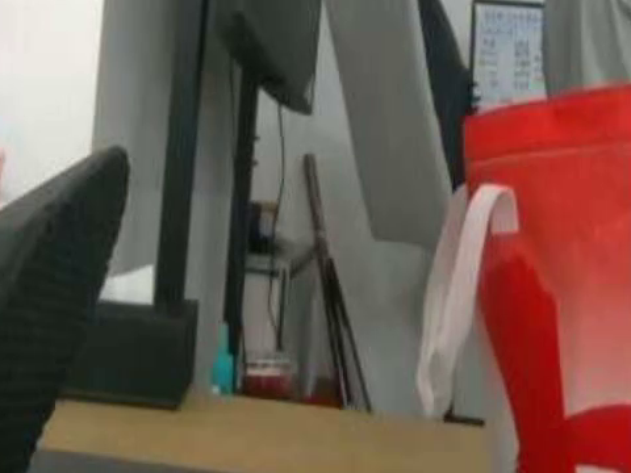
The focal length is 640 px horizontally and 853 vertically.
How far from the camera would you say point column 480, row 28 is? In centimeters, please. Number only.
277
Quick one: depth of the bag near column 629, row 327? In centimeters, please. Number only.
33
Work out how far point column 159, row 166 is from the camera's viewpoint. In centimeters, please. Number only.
124
